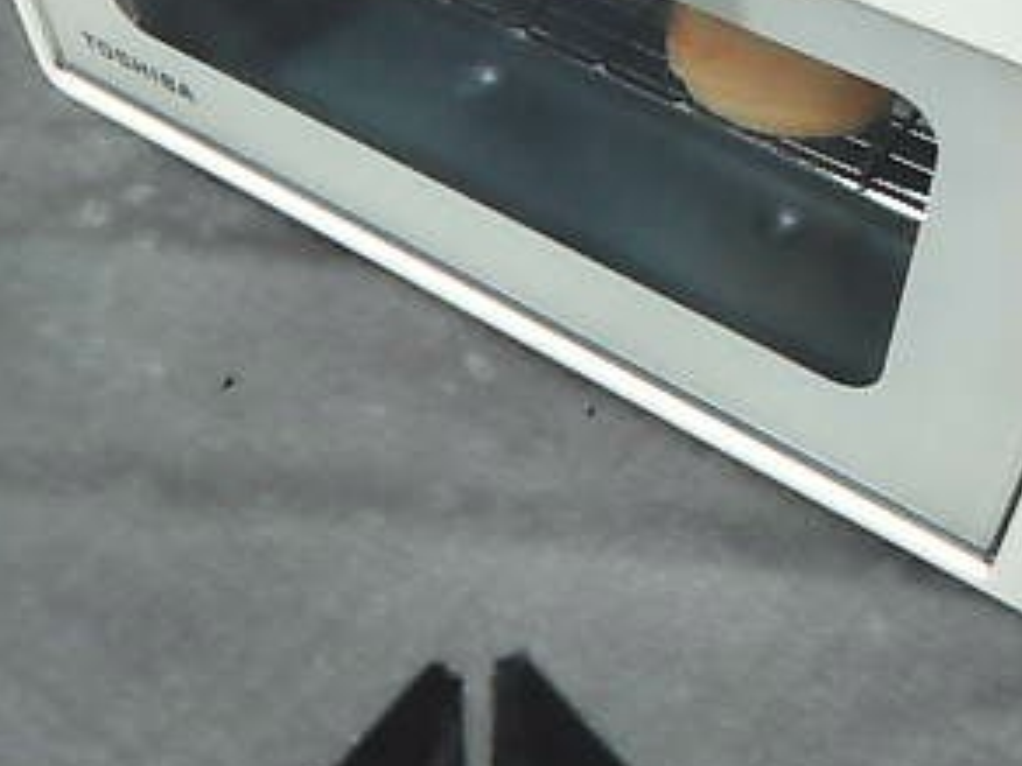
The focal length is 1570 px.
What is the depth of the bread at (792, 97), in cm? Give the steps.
True size ≈ 4.4 cm
Opposite edges: (670, 47), (863, 127)
Size in pixels = sqrt((863 - 670)^2 + (127 - 47)^2) = 209 px
Depth = focal length * true size / size in pixels = 1570 * 4.4 / 209 = 33.1 cm
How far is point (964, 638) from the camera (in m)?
0.374
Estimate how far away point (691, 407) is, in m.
0.381
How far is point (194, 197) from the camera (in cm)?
47.0
